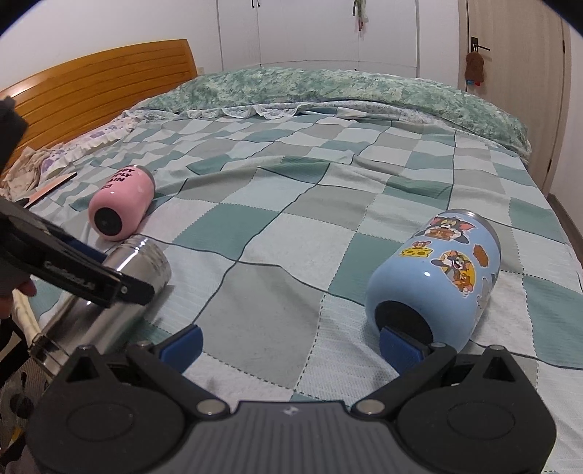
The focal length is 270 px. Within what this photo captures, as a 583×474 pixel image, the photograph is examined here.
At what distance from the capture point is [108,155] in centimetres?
73.1

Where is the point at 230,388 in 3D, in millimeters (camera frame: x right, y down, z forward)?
(-41, 82, 161)

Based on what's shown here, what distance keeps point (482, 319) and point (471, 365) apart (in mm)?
146

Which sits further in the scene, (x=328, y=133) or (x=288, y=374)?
(x=328, y=133)

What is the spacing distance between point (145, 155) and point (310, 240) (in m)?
0.63

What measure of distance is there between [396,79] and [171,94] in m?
1.10

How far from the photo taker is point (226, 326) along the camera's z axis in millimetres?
203

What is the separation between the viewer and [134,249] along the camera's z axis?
8.14 inches

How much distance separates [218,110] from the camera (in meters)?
0.89

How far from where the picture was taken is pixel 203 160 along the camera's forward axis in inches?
18.83

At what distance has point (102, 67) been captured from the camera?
99.5 cm

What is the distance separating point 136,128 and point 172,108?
0.720 ft

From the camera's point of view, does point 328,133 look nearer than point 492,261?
No

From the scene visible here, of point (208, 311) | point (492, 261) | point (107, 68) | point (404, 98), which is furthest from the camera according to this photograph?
point (107, 68)

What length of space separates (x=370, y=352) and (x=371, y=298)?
0.04 m

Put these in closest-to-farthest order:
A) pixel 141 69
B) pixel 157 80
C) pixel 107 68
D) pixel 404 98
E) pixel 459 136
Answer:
pixel 459 136 → pixel 404 98 → pixel 107 68 → pixel 141 69 → pixel 157 80

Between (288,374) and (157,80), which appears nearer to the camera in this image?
(288,374)

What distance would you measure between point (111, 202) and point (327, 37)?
203.3 centimetres

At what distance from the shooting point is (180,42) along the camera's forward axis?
1416mm

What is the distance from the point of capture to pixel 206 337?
0.20 meters

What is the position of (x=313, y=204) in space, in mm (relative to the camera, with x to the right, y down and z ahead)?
(27, -75, 344)

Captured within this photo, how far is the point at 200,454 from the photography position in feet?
0.13

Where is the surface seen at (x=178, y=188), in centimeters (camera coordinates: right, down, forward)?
(-19.0, -12.4, 40.9)
